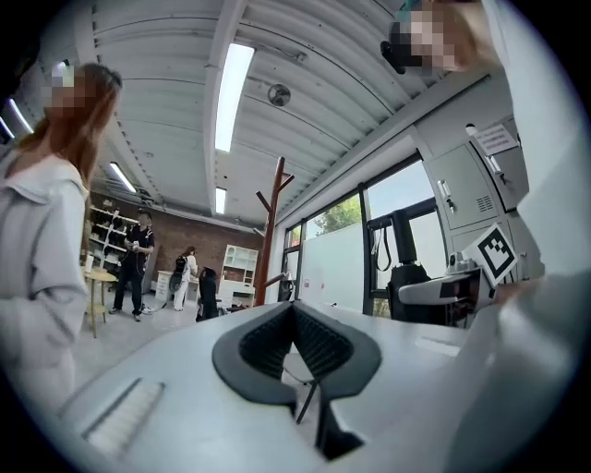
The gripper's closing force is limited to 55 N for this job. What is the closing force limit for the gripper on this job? The closing force limit is 55 N.
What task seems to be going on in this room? No clear handling task is visible; people are standing around while the gripper appears idle.
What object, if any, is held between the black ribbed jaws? Nothing that can be seen
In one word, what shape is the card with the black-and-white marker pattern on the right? Square
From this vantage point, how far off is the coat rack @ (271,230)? 53 centimetres
